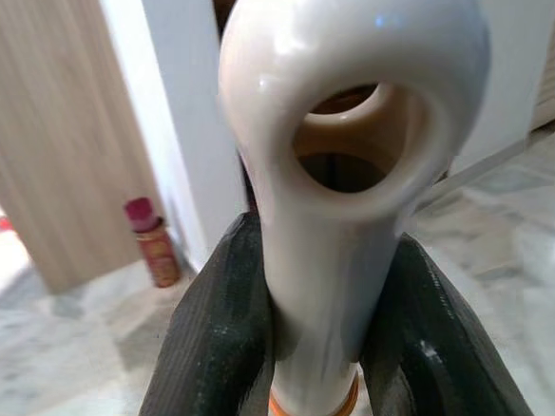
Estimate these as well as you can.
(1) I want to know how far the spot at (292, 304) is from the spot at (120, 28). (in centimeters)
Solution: Roughly 108.2 cm.
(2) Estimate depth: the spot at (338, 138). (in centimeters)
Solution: About 6.3 cm.
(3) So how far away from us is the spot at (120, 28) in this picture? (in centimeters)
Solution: Looks like 95.8 cm.
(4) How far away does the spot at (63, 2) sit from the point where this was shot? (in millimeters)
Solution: Depth: 1005 mm.
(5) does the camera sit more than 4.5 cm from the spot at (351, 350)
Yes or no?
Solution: Yes.
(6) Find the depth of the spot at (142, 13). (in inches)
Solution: Roughly 31.9 in.
